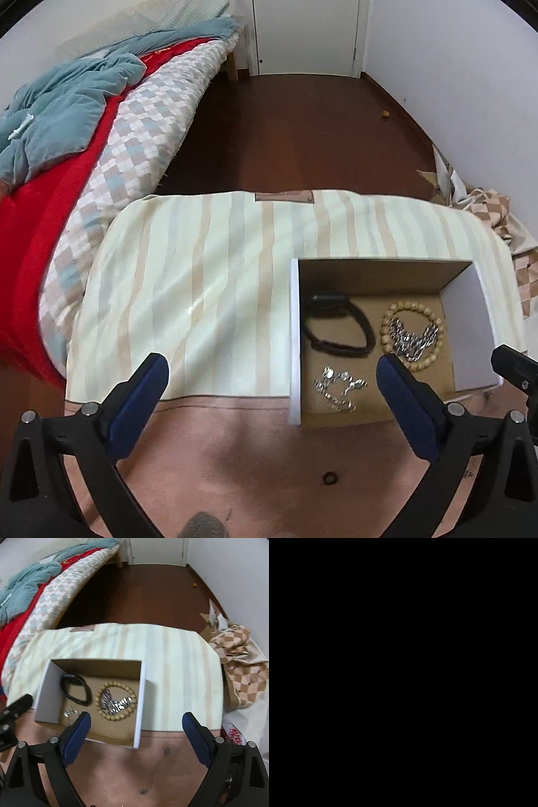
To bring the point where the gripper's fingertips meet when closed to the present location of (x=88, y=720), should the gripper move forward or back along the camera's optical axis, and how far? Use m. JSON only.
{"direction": "back", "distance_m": 0.028}

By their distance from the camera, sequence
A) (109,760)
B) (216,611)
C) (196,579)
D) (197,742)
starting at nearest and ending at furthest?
(197,742), (109,760), (216,611), (196,579)

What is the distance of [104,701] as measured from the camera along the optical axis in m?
0.230

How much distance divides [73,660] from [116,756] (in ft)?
0.606

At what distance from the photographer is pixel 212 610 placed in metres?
0.586

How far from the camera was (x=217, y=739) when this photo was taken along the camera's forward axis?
0.062 metres

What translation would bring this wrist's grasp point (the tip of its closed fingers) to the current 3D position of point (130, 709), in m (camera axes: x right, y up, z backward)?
(-0.010, -0.022, -0.089)

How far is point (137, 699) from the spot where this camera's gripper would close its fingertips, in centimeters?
9.9

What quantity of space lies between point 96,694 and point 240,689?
588mm

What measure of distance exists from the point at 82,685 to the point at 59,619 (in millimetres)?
445

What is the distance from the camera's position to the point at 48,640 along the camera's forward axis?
1.056ft

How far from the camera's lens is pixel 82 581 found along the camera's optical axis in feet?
1.903

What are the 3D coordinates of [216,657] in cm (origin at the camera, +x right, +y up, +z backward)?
(17.6, 3.4, -23.1)

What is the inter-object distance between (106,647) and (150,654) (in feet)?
0.330

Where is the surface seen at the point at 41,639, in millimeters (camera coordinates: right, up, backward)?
(-309, 112, -330)

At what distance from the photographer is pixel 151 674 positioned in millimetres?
246

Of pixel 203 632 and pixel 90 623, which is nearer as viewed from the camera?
pixel 203 632

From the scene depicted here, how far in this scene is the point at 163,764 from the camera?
176 millimetres

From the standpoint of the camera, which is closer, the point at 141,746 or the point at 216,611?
the point at 141,746

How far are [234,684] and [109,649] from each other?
0.538 meters

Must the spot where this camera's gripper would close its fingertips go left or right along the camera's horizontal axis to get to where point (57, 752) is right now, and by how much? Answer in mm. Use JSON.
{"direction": "left", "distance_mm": 52}

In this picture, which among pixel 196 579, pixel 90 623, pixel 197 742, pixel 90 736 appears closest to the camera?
pixel 197 742

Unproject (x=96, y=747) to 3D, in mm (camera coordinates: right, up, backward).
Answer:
(-72, -138, -198)

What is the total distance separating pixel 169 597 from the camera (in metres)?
1.038

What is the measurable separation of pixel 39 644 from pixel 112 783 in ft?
1.413

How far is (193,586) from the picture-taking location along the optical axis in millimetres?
1130

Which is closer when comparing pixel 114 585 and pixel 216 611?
pixel 216 611
